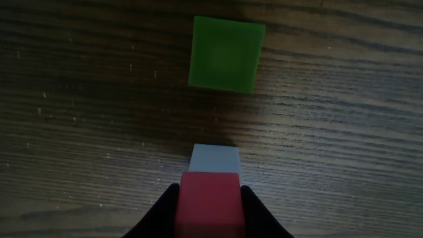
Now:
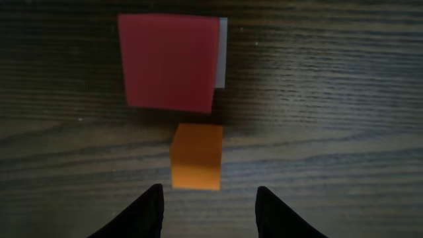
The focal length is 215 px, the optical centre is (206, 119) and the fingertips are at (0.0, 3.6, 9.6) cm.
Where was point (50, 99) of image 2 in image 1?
[77, 188]
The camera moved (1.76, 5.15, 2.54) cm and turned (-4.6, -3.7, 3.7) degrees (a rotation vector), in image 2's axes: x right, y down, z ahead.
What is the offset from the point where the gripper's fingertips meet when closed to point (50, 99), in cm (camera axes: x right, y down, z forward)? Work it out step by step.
Same point in image 1: (77, 188)
Lens distortion: small
Corrected for the turn = (77, 188) rotated by (4.6, 3.7, -3.7) degrees = (102, 175)
Shift in y = 175 − 99 = 76 px
Pixels from centre = 175 − 119 = 56 px
Depth = (focal length × move down − pixels from centre × move ahead) / shift = (215 × 5.15 − 56 × 2.54) / 76 = (1107.25 − 142.24) / 76 = 965.01 / 76 = 12.7 cm
Right of the camera = (x − centre x) × depth / focal length = (50 − 206) × 12.7 / 215 = -9.2 cm
Down from the camera = (y − centre y) × depth / focal length = (99 − 119) × 12.7 / 215 = -1.2 cm
From the fingertips = (right, down, depth) − fingertips = (-9.2, -1.2, 12.7) − (0.0, 3.6, 9.6) = (-9.2, -4.8, 3.1) cm
Between the fingers? no
